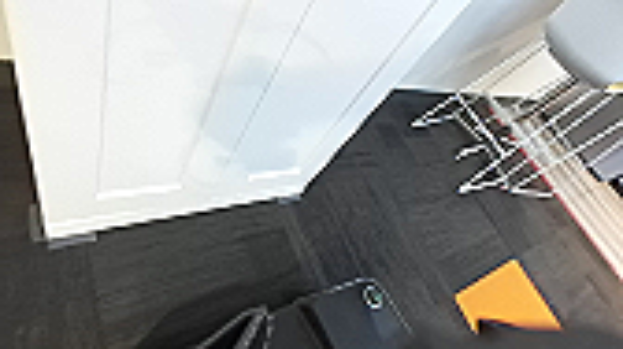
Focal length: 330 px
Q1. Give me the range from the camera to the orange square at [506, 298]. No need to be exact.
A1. 151 cm.

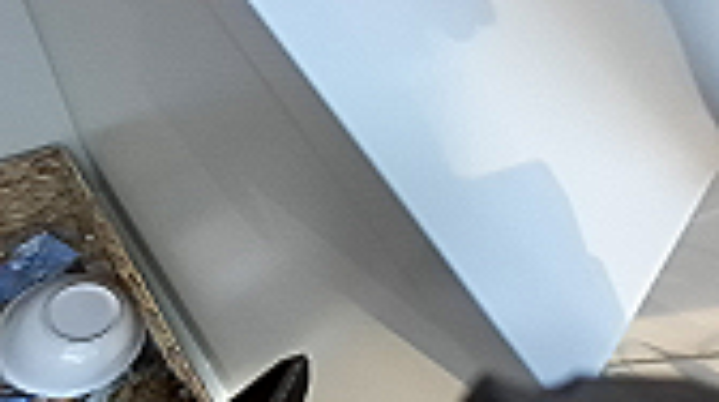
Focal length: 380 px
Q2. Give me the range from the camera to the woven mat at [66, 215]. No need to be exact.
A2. 53 cm.

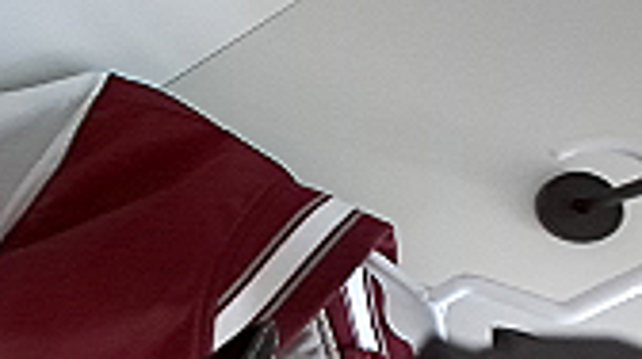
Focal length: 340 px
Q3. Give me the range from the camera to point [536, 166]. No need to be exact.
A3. 22 cm.

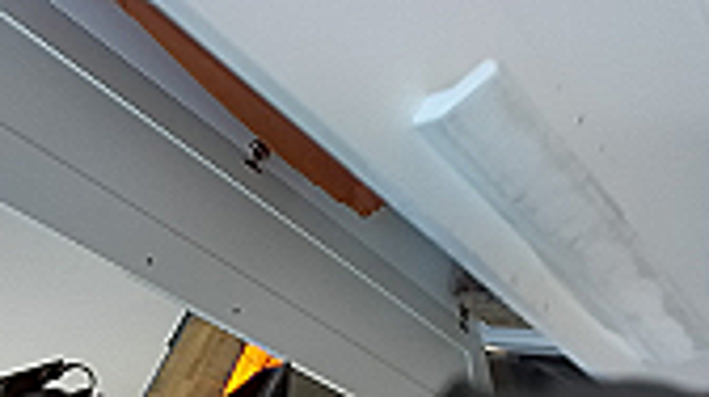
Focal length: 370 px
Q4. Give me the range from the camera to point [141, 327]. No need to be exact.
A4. 200 cm.

